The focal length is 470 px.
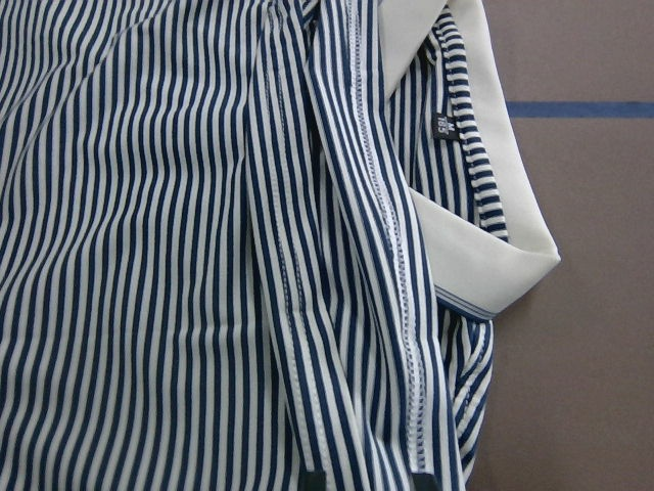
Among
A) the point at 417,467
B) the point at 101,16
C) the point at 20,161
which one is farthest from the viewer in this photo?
the point at 101,16

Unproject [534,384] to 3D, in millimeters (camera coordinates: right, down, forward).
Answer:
(89, 60, 203)

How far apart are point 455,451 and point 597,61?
221 mm

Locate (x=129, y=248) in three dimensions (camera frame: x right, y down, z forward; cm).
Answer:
(-9.5, 0.2, 22.7)

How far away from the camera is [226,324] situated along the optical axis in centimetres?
21.1

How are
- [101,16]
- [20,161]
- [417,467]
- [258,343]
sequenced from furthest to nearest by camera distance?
[101,16]
[20,161]
[258,343]
[417,467]

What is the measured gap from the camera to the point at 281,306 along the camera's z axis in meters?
0.201

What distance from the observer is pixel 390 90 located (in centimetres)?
25.1

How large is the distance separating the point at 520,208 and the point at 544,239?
0.060 ft

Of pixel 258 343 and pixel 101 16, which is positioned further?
pixel 101 16

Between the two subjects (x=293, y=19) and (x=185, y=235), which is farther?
(x=293, y=19)

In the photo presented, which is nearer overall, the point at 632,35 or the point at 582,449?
the point at 582,449

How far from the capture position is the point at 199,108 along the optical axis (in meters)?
0.251

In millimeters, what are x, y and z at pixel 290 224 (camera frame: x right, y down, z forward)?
(-17, -9, 218)

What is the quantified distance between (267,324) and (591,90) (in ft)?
0.691

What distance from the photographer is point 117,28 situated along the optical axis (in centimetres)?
28.2

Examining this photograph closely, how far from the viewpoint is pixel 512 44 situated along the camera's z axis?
0.268 meters

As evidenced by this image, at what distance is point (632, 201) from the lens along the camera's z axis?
230 mm

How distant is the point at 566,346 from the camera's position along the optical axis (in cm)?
20.8

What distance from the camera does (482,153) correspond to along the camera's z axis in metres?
0.230

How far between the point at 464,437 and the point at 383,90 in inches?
6.76

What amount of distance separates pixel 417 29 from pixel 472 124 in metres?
0.062

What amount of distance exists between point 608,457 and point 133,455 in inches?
7.65
